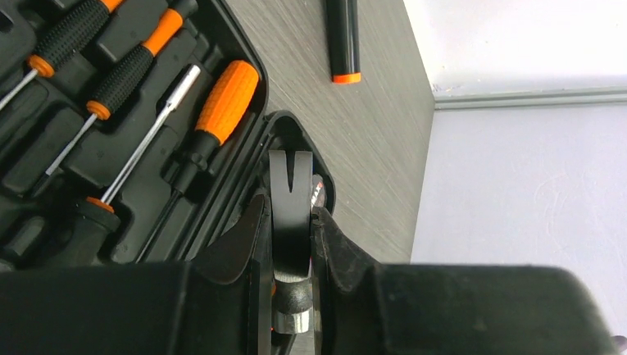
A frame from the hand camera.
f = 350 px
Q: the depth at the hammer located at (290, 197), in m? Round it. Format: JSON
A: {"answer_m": 0.14}
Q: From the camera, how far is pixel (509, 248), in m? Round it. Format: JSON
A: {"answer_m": 0.75}
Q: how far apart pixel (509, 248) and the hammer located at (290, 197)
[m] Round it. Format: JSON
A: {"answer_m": 0.75}
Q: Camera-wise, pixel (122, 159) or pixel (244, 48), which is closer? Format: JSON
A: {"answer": "pixel (122, 159)"}
